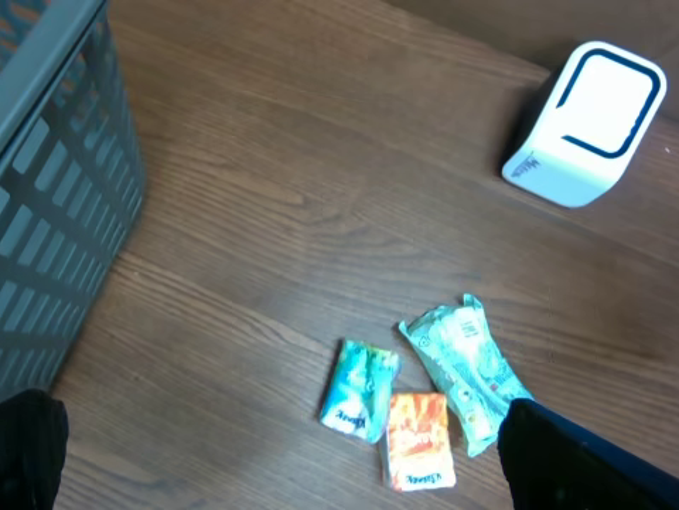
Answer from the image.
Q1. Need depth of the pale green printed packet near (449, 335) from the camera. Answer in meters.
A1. about 0.406 meters

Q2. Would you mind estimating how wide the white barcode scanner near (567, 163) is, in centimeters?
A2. about 9.3 centimeters

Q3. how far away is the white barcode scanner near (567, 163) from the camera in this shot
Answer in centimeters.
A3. about 41.1 centimeters

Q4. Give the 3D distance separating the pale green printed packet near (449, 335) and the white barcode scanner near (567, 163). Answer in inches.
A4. about 7.4 inches

